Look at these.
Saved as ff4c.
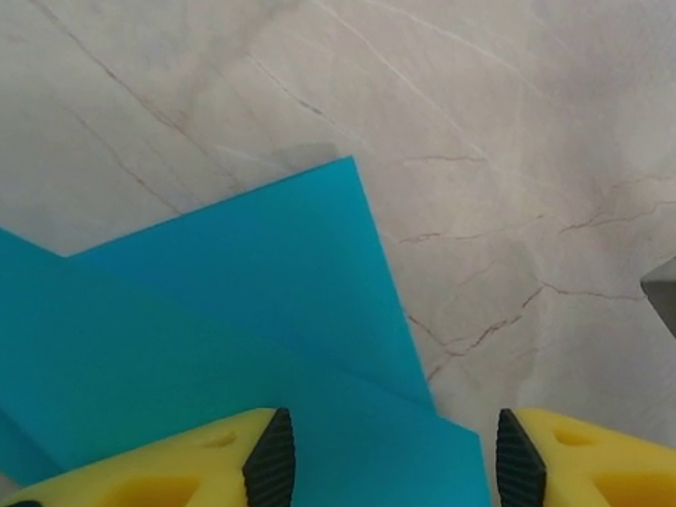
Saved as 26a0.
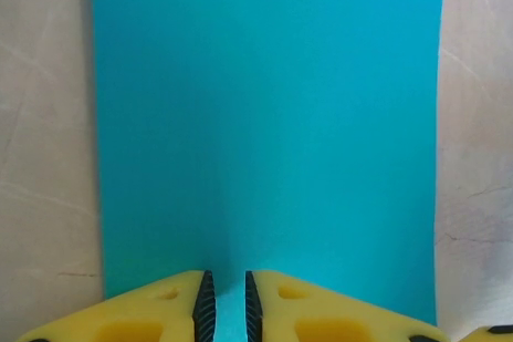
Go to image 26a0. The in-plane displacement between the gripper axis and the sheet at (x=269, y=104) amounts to 0.9 cm to the right and 3.7 cm up.
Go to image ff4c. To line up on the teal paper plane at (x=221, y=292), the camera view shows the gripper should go up.
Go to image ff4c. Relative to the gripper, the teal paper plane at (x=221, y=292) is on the left.
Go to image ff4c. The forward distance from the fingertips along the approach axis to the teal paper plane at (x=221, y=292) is 0.8 cm.
